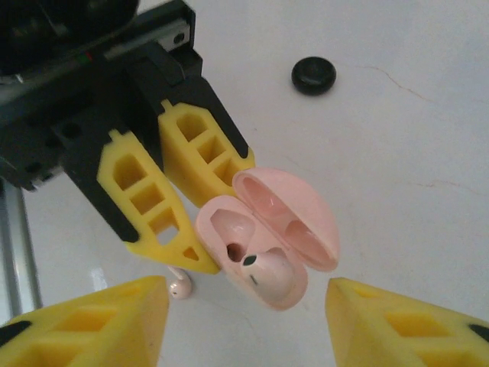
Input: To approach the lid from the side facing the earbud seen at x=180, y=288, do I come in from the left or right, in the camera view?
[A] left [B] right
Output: [A]
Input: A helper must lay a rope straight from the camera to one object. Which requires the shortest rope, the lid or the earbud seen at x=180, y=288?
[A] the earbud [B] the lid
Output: [B]
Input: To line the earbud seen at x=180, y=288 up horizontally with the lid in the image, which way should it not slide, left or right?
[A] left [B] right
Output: [A]
